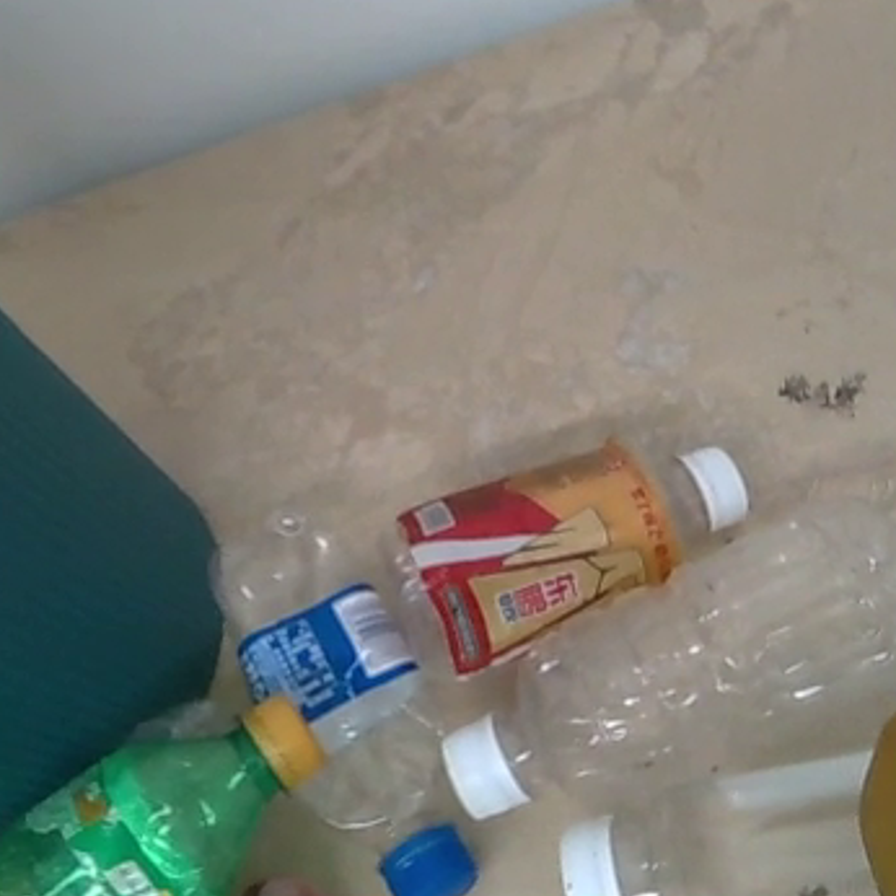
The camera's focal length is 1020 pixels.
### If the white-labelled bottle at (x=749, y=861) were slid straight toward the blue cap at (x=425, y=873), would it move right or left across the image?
left

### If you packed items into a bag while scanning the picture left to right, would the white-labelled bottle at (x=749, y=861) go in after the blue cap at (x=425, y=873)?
yes

